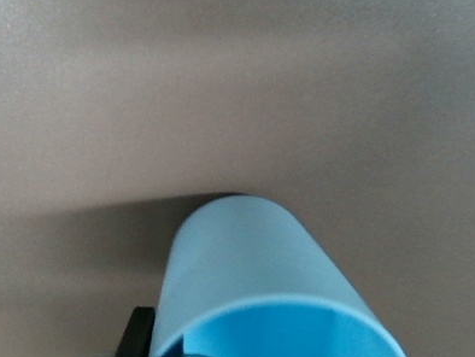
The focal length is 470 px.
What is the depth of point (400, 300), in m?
0.220
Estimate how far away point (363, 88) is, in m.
0.182
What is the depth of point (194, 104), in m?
0.179
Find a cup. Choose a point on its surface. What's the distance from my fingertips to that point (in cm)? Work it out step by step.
Where the fingertips would meet: pixel (155, 352), depth ~ 16.4 cm
Cup: pixel (254, 297), depth ~ 11.5 cm
Forward = object depth - fingertip depth = 11.5 - 16.4 = -4.9 cm
Right of the fingertips ~ 2.8 cm
Down from the fingertips ~ -3.2 cm
Total distance = sqrt(forward**2 + right**2 + down**2) = sqrt((-4.9)**2 + 2.8**2 + (-3.2)**2) = 6.5 cm
